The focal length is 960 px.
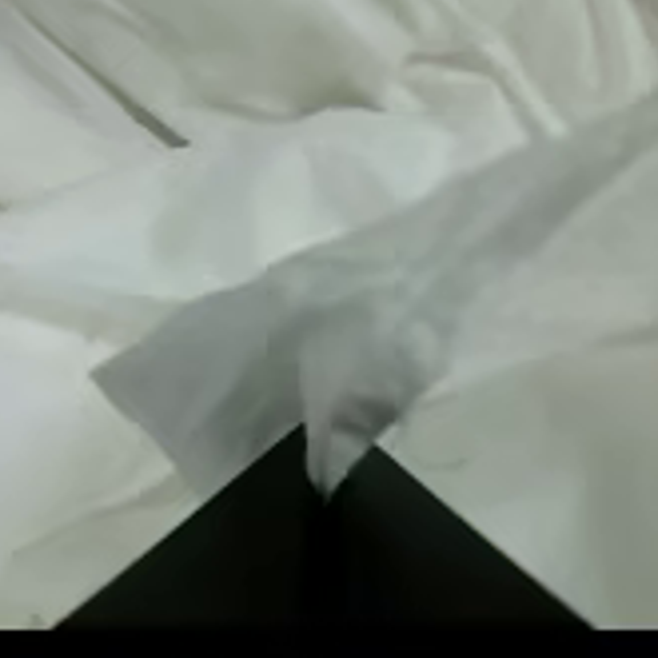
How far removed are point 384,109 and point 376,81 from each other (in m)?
0.010

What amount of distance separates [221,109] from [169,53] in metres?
0.027

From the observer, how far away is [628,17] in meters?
0.365

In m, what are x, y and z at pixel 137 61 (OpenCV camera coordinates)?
(-0.068, -0.096, 0.339)

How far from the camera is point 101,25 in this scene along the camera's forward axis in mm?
333

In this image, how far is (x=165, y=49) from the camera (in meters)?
0.339

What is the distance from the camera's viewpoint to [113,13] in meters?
0.332

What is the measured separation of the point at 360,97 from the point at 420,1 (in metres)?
0.040

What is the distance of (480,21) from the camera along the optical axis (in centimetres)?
34.9

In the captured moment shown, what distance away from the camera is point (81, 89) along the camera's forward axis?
334 millimetres

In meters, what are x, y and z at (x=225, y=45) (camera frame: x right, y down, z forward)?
(-0.037, -0.101, 0.340)

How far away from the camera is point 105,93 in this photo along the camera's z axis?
337 mm

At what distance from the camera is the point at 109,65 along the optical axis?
0.337m

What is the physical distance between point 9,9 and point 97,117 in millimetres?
46

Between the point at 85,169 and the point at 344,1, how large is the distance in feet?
0.356

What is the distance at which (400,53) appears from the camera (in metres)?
0.344

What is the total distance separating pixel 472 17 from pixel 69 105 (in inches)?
5.83

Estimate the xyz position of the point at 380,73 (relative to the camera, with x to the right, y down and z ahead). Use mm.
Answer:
(19, -92, 345)
